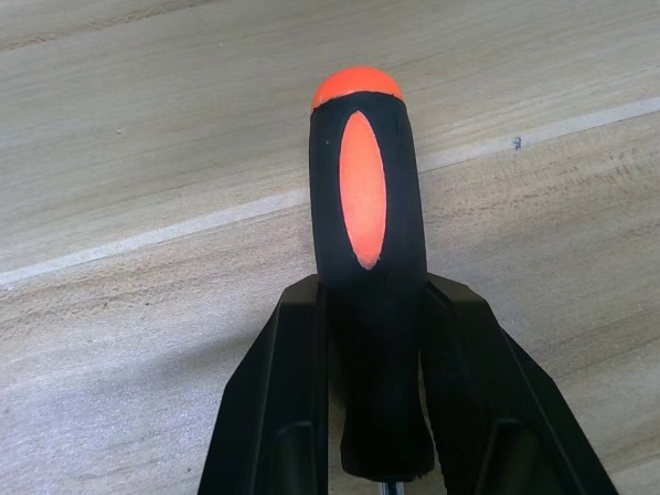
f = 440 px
Camera-to-spot at pixel (x=165, y=255) range in millimeters? -> 110 millimeters
How far does the spot at pixel (x=545, y=347) sit from the spot at pixel (x=556, y=186) in millimeters? -> 42 millimeters
Can you tell if the spot at pixel (x=343, y=288) is more than 200 millimeters away from the camera? True or false? -> False
Quick one: the spot at pixel (x=535, y=29) nearer the lens than the spot at pixel (x=545, y=347)? True or false? -> False
